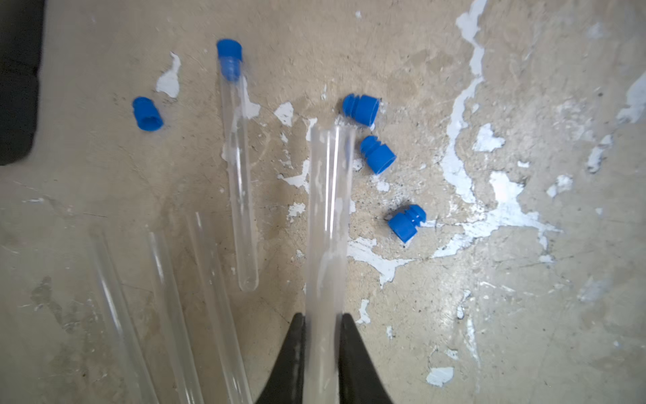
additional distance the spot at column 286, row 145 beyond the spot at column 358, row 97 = 2.1 cm
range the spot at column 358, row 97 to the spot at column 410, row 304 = 12.8 cm
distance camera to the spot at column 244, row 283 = 17.0 cm
